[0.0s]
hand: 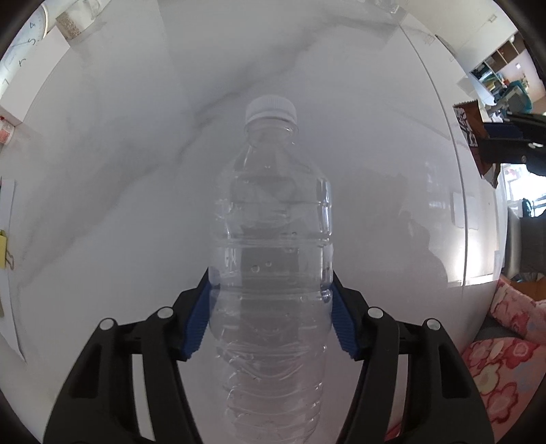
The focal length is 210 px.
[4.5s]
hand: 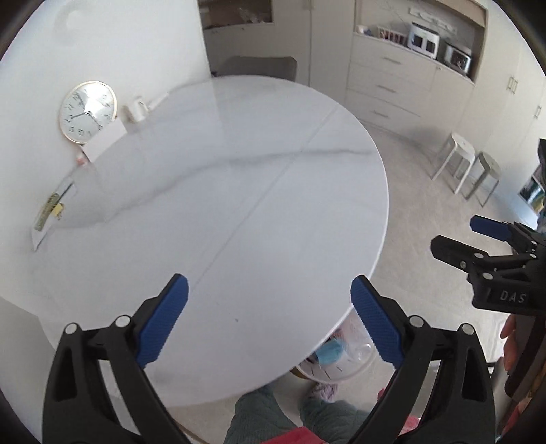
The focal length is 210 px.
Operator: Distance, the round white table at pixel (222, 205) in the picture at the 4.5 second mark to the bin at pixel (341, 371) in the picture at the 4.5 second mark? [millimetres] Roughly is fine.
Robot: 580 mm
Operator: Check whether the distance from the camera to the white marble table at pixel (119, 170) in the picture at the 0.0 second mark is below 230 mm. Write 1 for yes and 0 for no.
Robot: 1
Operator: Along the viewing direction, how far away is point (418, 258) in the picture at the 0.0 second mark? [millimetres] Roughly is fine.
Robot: 153 mm
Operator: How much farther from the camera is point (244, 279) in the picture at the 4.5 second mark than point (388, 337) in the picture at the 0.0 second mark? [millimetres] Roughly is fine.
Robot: 252 mm
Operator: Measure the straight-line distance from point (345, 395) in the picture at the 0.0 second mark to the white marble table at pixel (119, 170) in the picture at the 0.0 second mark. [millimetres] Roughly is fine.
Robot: 275 mm
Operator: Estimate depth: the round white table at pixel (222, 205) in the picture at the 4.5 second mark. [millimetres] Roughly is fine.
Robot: 395 mm
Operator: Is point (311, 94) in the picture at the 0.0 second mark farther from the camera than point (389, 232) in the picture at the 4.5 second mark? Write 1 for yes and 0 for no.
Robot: 0
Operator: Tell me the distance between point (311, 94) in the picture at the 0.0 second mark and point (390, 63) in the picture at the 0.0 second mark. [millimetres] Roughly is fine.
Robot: 157 mm
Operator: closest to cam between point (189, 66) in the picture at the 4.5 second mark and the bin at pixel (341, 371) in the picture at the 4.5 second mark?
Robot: the bin at pixel (341, 371) in the picture at the 4.5 second mark
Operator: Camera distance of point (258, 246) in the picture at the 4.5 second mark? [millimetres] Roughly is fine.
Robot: 343 mm
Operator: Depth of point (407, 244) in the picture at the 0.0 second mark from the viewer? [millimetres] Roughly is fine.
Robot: 153 mm
